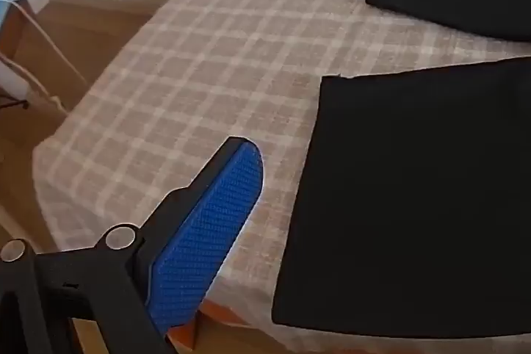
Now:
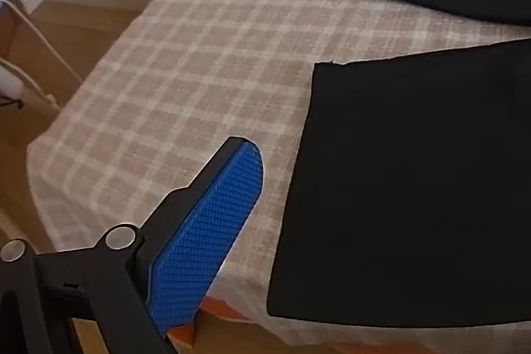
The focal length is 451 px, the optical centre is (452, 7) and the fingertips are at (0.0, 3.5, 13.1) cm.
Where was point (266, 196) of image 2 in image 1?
[271, 205]
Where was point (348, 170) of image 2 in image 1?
[359, 184]
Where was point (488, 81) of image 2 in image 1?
[494, 97]
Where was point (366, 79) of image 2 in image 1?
[373, 93]
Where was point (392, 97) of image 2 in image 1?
[403, 113]
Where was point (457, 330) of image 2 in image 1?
[458, 341]
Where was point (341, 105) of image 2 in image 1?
[348, 117]
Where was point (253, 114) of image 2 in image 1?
[261, 125]
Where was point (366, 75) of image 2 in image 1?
[373, 88]
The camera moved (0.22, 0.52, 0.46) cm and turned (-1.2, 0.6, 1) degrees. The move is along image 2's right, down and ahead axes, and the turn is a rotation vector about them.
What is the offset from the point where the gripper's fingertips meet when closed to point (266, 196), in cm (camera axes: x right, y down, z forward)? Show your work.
Match in image 1: (271, 205)
Lens distortion: too large to triangulate
Depth by eye ≈ 26.8 cm
Right of the camera ≈ -12.6 cm
Down from the camera ≈ 12.8 cm
Offset = (right, down, depth) − fingertips = (-12.6, 12.8, 26.8) − (0.0, 3.5, 13.1) = (-12.6, 9.3, 13.7) cm
Between the fingers? no
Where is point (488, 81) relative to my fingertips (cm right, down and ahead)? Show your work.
Match in image 1: (494, 97)
Lens distortion: small
Without the rotation = (494, 97) rotated by (1.2, -0.6, -1) degrees = (491, 86)
Parallax in y = 86 − 81 = 5 px, too small to triangulate
Depth by eye ≈ 33.3 cm
Right of the camera = (x − centre x) × depth / focal length = (488 − 452) × 33.3 / 451 = 2.7 cm
Down from the camera = (y − centre y) × depth / focal length = (81 − 7) × 33.3 / 451 = 5.5 cm
Offset = (right, down, depth) − fingertips = (2.7, 5.5, 33.3) − (0.0, 3.5, 13.1) = (2.7, 2.0, 20.2) cm
Between the fingers? no
